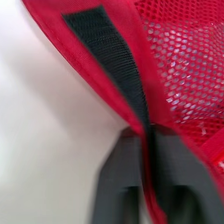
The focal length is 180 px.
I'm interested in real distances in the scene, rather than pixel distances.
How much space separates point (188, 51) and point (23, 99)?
0.325 ft

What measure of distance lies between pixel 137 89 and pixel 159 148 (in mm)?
33

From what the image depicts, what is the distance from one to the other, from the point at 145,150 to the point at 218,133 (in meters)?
0.056

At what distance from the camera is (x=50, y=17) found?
9.2 cm

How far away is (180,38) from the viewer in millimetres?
113

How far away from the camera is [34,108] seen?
0.303ft

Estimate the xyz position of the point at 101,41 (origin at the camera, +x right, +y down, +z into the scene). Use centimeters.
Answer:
(-0.5, -3.5, 9.2)

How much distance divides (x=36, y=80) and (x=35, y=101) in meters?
0.010

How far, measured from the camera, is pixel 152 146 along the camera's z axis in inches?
2.91

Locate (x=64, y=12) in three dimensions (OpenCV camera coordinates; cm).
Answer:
(-2.4, -5.0, 9.3)

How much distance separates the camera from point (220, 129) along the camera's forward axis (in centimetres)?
10.4

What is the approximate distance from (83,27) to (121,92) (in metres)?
0.038

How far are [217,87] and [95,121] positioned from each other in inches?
3.23

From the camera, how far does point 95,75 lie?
8.7 cm

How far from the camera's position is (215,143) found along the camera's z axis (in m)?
0.099

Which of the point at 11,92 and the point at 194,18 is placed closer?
the point at 11,92

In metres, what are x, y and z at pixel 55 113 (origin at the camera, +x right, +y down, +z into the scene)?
(-0.028, 0.001, 0.094)

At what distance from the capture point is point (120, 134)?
7.4cm

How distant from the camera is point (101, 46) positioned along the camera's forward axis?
0.091 metres
